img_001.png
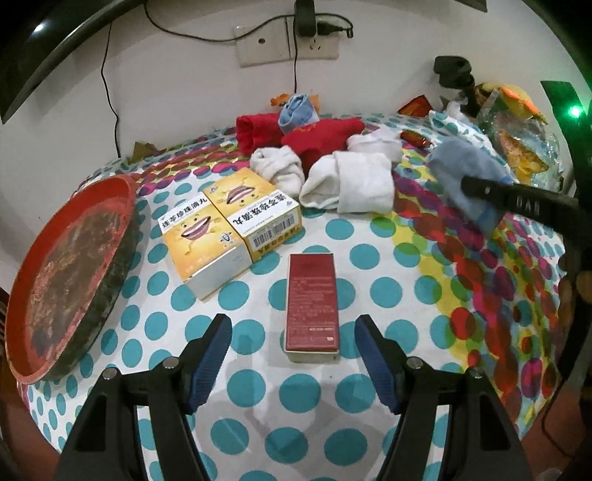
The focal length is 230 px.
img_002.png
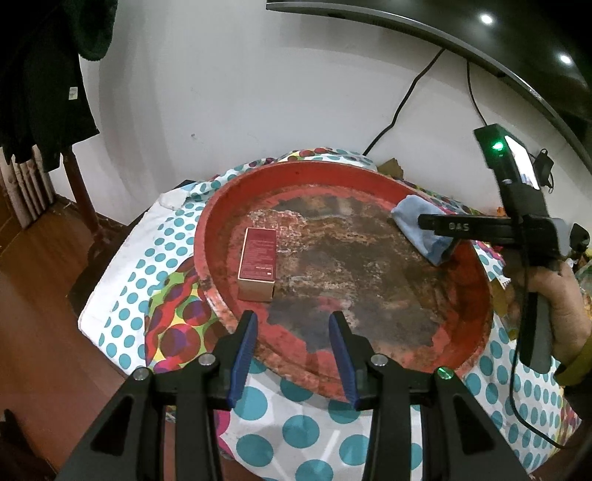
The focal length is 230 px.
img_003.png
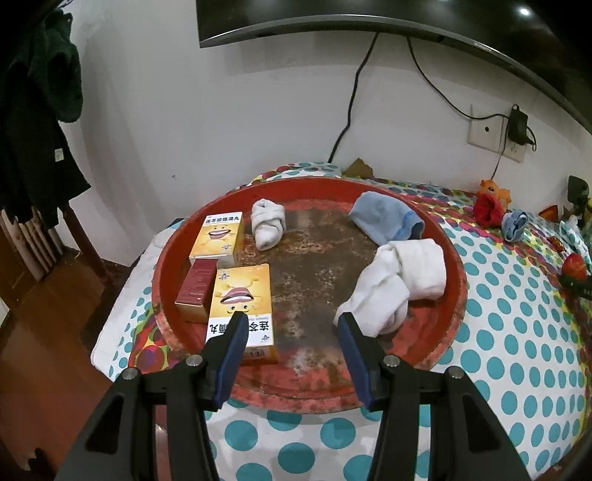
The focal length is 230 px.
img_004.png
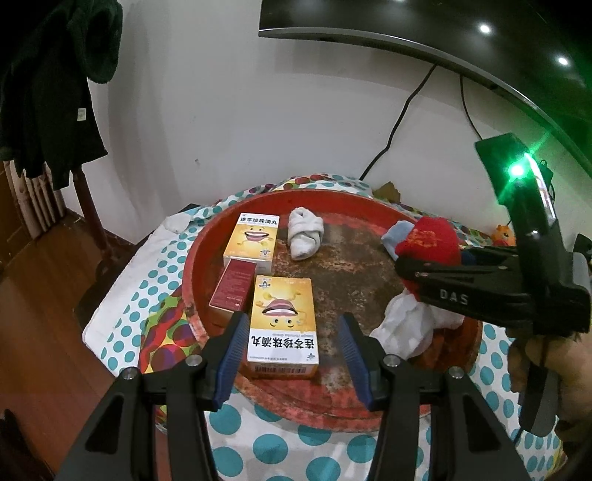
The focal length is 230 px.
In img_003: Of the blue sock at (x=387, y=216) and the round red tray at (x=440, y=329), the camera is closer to the round red tray.
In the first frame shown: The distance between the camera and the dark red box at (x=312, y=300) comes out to 12.1 centimetres.
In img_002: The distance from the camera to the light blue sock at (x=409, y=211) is 26.5 centimetres.
